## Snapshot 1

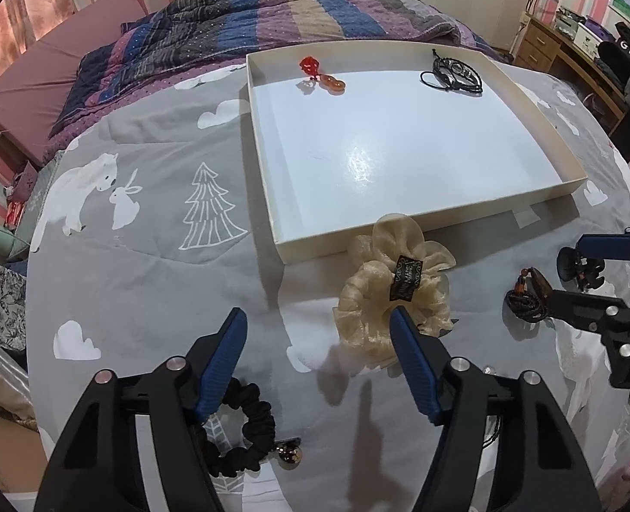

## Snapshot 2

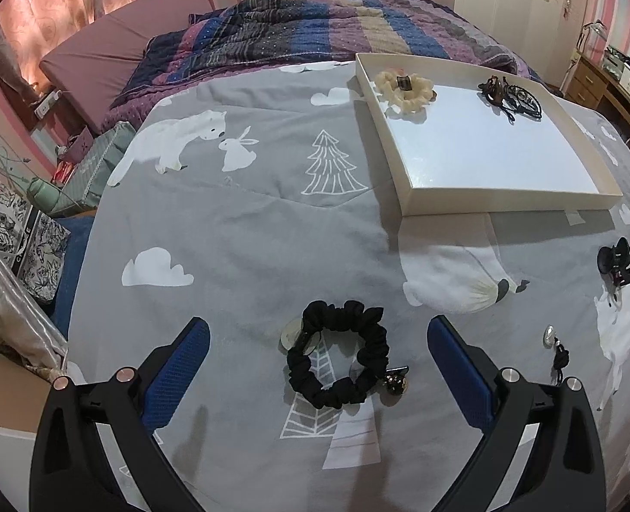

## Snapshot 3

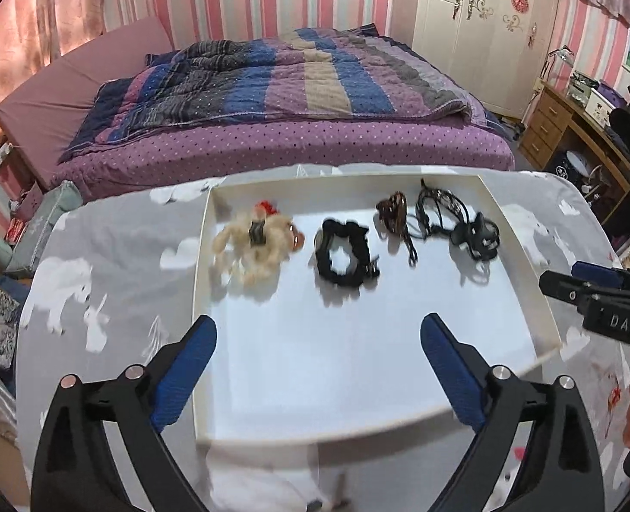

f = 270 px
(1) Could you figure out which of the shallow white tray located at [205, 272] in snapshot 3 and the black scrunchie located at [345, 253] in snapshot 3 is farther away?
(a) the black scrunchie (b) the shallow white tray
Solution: (a) the black scrunchie
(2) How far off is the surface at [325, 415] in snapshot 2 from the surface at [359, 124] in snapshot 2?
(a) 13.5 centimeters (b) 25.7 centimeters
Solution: (b) 25.7 centimeters
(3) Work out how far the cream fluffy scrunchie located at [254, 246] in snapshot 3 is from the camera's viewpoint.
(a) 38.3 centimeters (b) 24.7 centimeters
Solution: (b) 24.7 centimeters
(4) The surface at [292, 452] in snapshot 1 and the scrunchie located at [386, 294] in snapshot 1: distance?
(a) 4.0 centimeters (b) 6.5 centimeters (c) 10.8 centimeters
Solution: (c) 10.8 centimeters
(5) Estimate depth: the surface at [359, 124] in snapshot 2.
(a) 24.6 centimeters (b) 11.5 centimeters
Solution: (a) 24.6 centimeters
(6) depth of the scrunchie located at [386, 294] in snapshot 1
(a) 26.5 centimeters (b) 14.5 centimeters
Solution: (b) 14.5 centimeters
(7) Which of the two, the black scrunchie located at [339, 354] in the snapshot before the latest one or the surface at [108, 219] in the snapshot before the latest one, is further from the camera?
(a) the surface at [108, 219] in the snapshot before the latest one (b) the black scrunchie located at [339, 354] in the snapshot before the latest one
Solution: (a) the surface at [108, 219] in the snapshot before the latest one
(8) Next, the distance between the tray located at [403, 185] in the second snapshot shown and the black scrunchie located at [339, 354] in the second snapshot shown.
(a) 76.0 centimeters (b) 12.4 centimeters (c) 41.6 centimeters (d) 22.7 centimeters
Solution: (b) 12.4 centimeters
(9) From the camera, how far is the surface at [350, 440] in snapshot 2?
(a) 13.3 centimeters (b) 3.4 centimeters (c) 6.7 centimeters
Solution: (a) 13.3 centimeters
